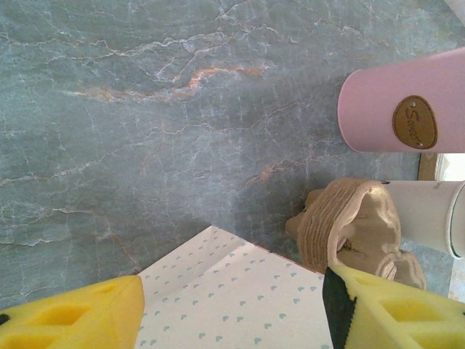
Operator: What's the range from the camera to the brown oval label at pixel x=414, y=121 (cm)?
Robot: I'd say 27.7cm.
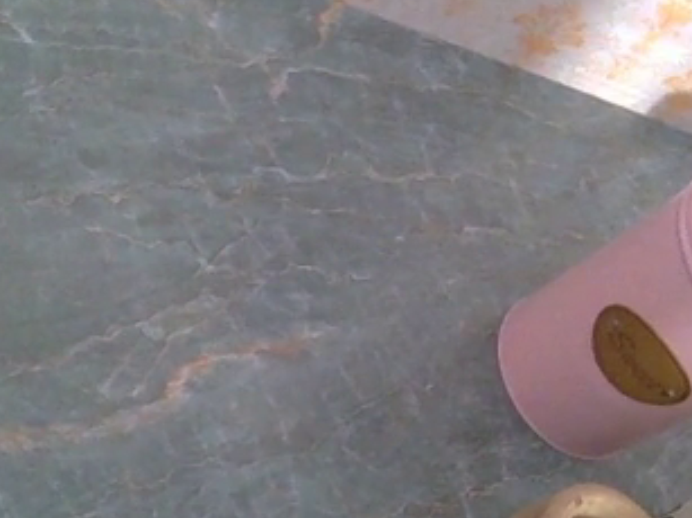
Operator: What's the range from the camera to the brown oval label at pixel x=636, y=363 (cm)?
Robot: I'd say 42.7cm.
